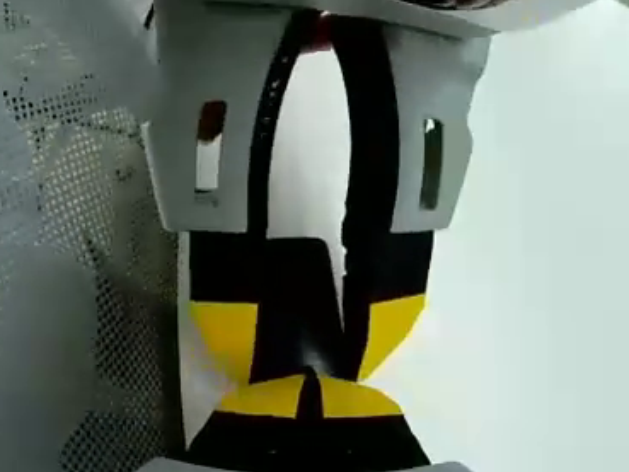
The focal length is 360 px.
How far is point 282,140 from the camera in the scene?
204 mm

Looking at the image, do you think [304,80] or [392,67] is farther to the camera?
[304,80]

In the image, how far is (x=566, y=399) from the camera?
0.147 m

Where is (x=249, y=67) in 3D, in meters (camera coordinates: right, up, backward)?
(-0.015, 0.040, -0.078)

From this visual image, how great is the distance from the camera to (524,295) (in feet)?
0.566

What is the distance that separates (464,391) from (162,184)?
15.4 centimetres

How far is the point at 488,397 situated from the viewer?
148 millimetres

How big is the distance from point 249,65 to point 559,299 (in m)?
0.201

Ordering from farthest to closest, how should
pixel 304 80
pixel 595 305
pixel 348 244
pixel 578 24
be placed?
pixel 578 24, pixel 304 80, pixel 595 305, pixel 348 244

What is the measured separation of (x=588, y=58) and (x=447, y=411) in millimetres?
441

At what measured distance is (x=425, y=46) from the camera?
0.083m

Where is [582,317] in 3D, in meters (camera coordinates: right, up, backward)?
(0.159, -0.053, -0.168)

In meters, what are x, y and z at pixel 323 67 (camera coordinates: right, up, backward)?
(0.007, 0.120, -0.237)

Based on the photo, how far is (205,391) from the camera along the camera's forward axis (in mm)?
142

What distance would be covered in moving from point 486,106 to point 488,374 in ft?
0.621

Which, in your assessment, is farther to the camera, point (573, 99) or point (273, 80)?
point (573, 99)

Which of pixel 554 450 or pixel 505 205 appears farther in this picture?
pixel 505 205

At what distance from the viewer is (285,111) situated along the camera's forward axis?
0.214m

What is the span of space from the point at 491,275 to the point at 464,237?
0.026 meters

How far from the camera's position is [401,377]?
0.151m

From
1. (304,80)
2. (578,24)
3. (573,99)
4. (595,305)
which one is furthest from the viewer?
(578,24)

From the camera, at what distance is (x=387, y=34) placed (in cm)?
8.1
